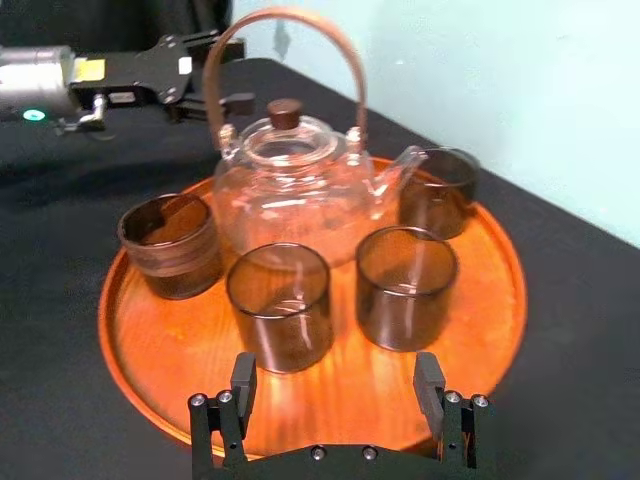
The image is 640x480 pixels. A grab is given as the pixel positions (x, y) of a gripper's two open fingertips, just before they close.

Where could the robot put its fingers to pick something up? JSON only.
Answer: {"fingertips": [[340, 281], [469, 298]]}

